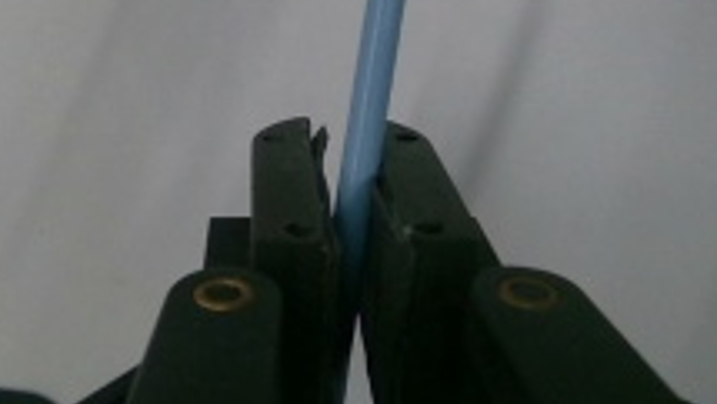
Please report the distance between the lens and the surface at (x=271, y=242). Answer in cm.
7.8 cm
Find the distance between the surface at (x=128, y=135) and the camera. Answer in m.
0.149 m
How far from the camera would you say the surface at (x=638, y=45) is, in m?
0.135 m
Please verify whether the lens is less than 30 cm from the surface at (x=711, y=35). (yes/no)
yes
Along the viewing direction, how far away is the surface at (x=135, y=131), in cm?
14.9 cm
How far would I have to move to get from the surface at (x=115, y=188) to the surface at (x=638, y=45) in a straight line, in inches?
4.1 in
